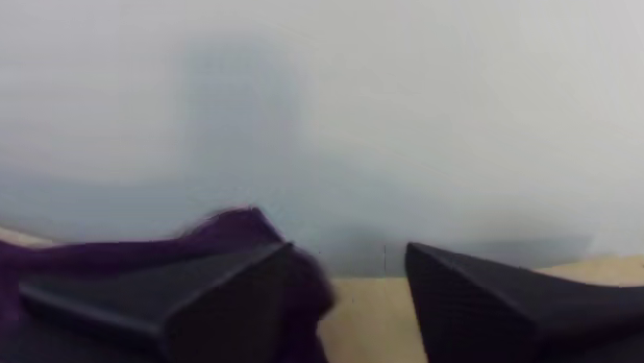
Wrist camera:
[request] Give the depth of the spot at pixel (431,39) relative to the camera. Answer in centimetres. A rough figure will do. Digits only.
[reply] 19
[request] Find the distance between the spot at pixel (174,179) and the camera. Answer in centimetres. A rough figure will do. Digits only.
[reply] 23
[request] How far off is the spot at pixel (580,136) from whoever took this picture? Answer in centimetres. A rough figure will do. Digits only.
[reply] 25
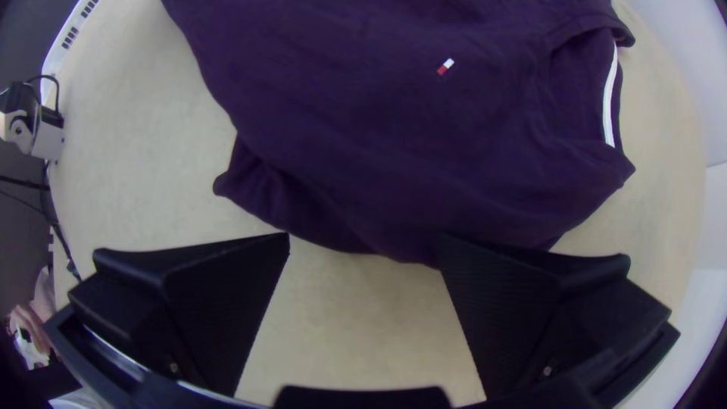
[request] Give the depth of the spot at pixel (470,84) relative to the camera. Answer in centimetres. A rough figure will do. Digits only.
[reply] 13
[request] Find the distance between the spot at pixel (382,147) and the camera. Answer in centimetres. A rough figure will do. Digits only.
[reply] 14
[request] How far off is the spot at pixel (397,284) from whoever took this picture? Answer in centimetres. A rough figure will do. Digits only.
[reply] 14
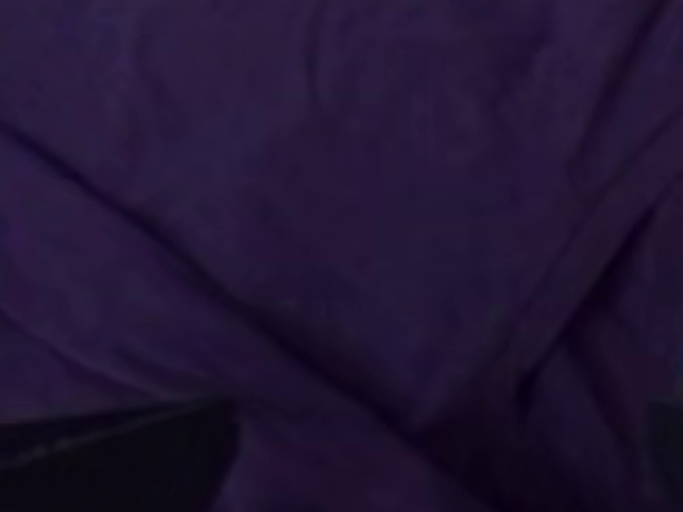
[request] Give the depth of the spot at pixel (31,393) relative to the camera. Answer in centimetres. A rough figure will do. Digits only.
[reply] 27
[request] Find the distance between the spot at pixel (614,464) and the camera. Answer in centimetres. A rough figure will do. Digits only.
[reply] 19
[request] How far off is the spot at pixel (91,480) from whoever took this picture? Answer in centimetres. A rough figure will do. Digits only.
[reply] 7
